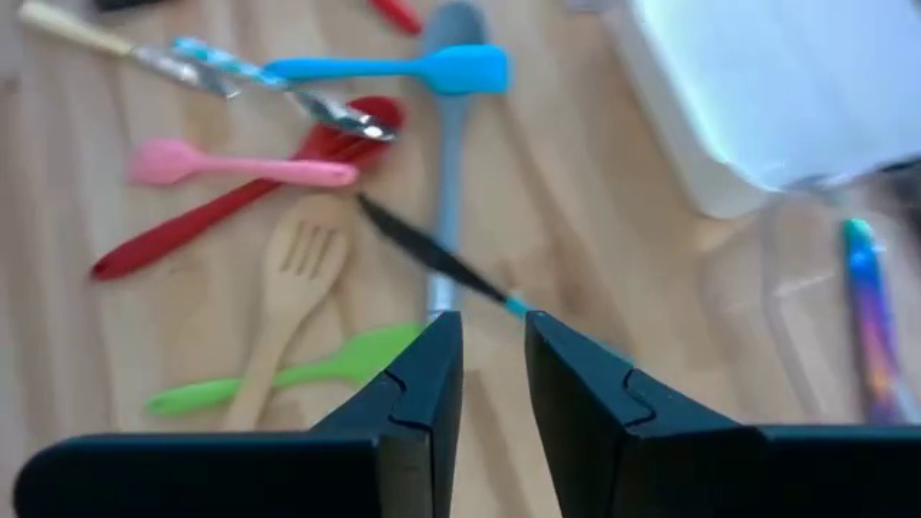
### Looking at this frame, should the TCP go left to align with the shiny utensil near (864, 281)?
No.

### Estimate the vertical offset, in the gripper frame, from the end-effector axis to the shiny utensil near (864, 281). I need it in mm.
69 mm down.

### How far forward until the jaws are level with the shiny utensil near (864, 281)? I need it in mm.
Around 188 mm.

